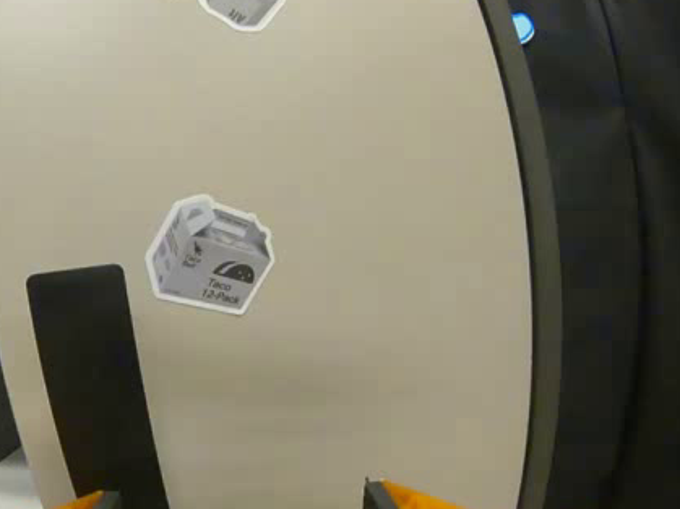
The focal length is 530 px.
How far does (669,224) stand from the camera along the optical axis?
937mm

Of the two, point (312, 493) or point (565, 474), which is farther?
point (565, 474)

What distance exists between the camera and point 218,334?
9.31 inches

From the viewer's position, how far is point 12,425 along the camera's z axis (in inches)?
20.42

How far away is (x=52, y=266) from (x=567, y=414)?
3.543 ft

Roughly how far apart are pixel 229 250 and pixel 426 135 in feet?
0.39

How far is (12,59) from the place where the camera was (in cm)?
20.4

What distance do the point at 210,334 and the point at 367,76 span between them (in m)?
0.16

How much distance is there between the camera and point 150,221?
8.91 inches

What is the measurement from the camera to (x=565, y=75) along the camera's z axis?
0.99m

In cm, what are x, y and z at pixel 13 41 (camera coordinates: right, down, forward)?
(-15.7, -12.6, 20.4)

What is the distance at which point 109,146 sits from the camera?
8.65 inches

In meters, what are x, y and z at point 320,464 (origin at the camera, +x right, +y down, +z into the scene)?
(-0.006, 0.123, 0.252)

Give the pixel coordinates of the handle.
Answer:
[101,428]

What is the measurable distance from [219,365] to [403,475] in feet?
0.41

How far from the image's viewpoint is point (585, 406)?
3.315 feet

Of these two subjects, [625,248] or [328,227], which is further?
[625,248]
